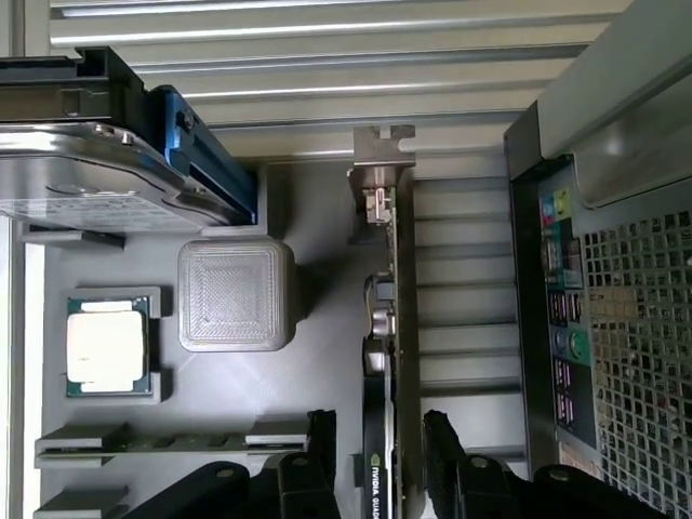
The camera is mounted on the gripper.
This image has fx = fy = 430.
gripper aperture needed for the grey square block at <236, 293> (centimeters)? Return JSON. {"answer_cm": 2.9}
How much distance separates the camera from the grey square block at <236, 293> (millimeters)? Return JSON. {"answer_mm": 106}
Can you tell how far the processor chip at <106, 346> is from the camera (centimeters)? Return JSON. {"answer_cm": 23.1}
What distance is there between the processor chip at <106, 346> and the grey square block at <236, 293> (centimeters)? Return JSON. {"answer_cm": 16.6}
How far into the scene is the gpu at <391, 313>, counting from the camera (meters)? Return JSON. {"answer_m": 0.170}
